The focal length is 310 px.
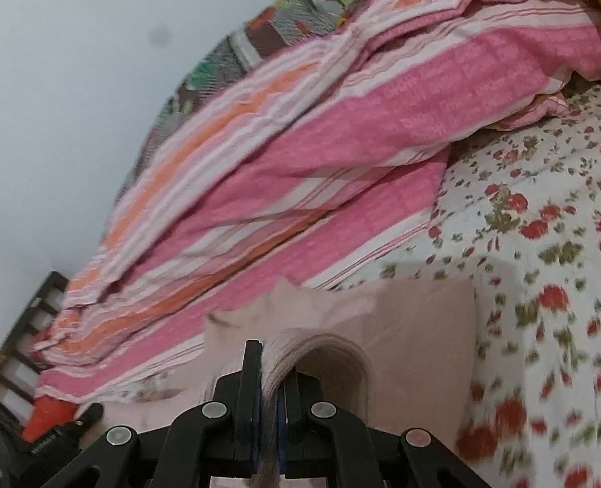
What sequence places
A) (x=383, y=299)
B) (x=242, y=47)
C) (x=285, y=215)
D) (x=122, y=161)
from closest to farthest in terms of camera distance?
1. (x=383, y=299)
2. (x=285, y=215)
3. (x=242, y=47)
4. (x=122, y=161)

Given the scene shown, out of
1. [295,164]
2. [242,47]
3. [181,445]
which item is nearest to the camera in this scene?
[181,445]

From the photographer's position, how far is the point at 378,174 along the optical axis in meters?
0.299

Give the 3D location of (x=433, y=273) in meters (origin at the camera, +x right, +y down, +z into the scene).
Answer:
(0.105, 0.021, 0.224)

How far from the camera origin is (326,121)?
273 millimetres

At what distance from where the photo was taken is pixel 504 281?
0.171 metres

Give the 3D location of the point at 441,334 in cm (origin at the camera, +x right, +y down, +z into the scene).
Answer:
(9.2, 5.5, 17.5)

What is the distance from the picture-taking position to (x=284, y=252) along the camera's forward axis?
0.367 metres

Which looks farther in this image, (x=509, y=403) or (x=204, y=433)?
(x=509, y=403)

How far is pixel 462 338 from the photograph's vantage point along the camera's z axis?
16.3 cm

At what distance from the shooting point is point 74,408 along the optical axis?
63.9cm

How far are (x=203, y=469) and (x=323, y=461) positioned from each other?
3.0 centimetres

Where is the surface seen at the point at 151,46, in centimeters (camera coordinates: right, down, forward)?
(-30.5, -44.2, 50.9)

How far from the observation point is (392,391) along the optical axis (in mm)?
162

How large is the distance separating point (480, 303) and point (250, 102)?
0.305 m

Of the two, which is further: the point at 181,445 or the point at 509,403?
the point at 509,403

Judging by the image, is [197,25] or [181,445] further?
[197,25]

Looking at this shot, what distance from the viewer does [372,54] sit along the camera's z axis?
0.856 ft

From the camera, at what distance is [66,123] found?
0.609 meters

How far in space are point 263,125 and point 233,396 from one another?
0.272m

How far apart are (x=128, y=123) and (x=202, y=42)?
290 millimetres

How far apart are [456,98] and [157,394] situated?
0.500 meters

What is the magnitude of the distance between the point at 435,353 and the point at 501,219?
12.2cm
